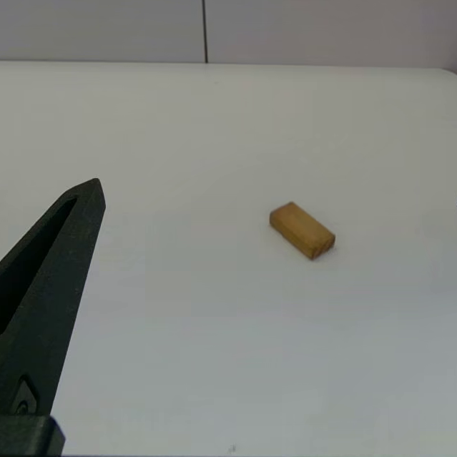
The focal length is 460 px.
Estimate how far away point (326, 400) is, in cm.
31.1
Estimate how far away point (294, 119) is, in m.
0.580
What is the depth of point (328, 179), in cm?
48.9
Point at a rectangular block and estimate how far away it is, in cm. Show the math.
Pixel: (302, 231)
Edge pixels: (276, 208), (327, 251)
Size in pixels = sqrt((327 - 276)^2 + (251 - 208)^2) = 67 px
Physical size: about 6.2 cm
Distance from the camera = focal length * physical size / size in pixels = 460 * 6.2 / 67 = 42.6 cm
